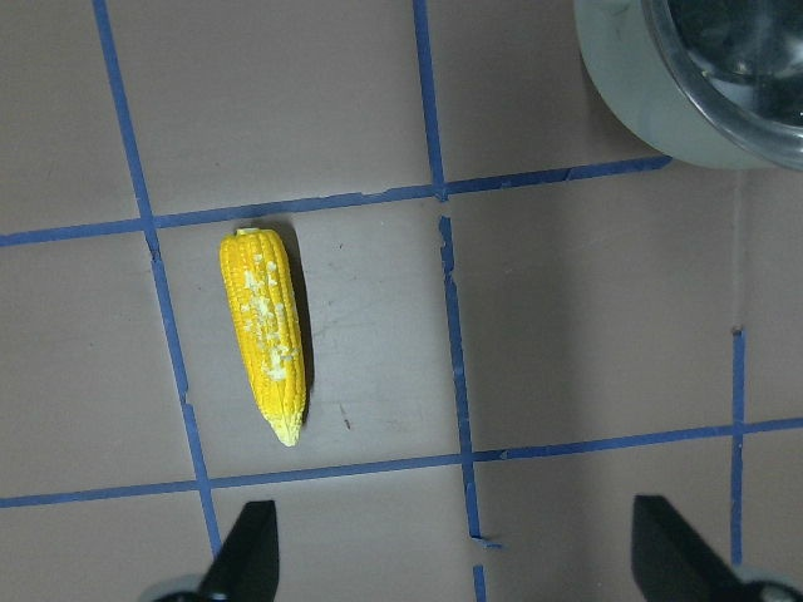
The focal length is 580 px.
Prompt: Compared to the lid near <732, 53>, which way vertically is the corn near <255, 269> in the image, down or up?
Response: down

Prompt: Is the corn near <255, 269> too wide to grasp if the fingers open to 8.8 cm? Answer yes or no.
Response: no

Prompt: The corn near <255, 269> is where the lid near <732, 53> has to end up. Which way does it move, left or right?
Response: left

